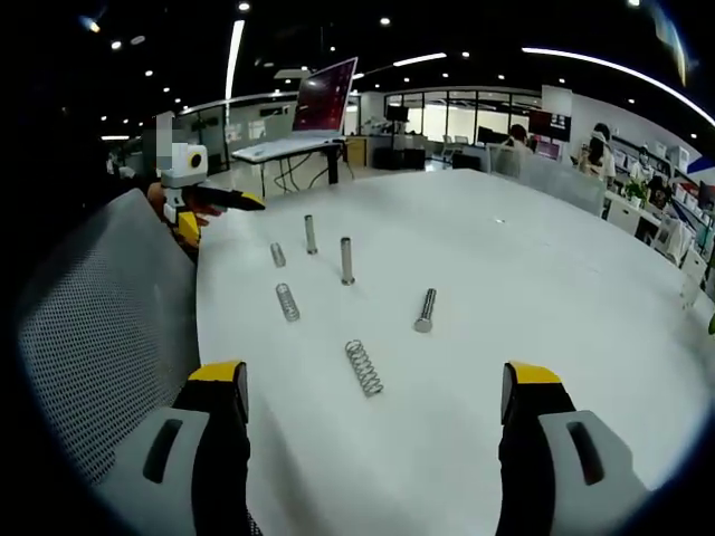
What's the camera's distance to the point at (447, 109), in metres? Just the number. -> 4.500
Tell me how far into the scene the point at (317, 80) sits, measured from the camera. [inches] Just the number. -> 23.1
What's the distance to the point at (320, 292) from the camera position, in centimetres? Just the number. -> 27.6
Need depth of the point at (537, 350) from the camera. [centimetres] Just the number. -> 18.0
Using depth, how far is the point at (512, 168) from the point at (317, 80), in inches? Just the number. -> 38.2
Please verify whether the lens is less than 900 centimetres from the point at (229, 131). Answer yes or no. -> yes
